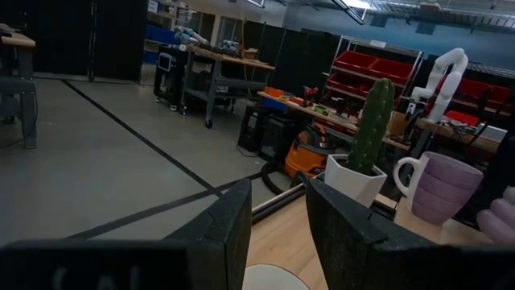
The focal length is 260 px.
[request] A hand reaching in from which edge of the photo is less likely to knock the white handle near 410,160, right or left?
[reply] left
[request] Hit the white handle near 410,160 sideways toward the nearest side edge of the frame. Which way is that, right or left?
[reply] right
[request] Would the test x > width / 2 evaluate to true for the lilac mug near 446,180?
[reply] yes
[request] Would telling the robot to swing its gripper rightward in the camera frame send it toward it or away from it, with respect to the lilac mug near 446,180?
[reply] toward it
